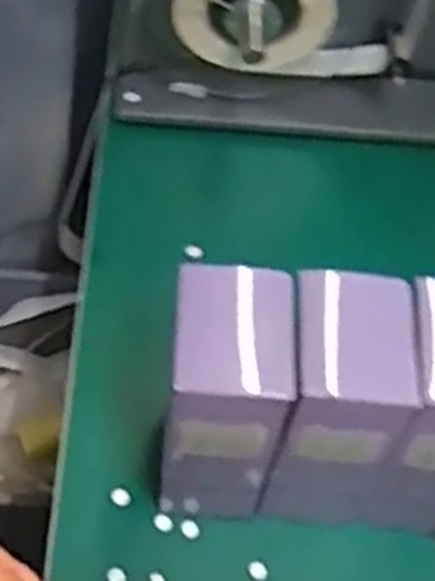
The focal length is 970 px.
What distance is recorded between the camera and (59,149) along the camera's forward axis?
1.085m

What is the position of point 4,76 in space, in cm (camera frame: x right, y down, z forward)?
(-21.7, -21.8, 96.1)

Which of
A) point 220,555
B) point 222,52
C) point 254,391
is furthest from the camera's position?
point 222,52

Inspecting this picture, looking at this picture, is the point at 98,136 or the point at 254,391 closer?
the point at 254,391

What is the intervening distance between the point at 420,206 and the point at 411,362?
1.119 ft

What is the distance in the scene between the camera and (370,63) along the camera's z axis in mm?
851

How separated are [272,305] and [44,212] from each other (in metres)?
0.666

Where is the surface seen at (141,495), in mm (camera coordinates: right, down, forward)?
(-53, 141, 682)

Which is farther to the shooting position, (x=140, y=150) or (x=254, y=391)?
(x=140, y=150)

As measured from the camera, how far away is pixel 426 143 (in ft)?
2.869

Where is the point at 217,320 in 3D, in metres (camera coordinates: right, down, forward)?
(0.000, 0.016, 0.538)

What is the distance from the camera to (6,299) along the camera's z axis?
109.3cm

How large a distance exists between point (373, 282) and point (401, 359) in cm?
5.2

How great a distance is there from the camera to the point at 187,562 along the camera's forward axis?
0.672 m

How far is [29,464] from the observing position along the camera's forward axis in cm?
107.6

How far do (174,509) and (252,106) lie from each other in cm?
36.0

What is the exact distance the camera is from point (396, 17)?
0.827 meters

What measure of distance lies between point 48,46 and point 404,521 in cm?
56.3

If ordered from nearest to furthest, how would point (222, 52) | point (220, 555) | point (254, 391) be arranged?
point (254, 391), point (220, 555), point (222, 52)

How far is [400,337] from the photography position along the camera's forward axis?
0.558m

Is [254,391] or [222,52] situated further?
[222,52]

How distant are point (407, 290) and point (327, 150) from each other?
1.045 feet

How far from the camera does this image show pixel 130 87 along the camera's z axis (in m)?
0.857
